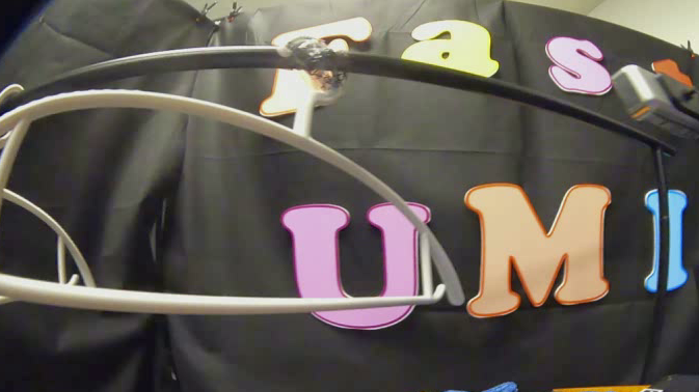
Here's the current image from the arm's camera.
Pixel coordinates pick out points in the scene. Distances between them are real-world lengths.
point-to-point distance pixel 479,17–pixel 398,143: 0.507 m.
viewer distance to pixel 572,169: 0.581 m.
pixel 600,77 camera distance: 0.636 m.
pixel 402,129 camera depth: 0.697 m.
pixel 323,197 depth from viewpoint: 0.722 m.
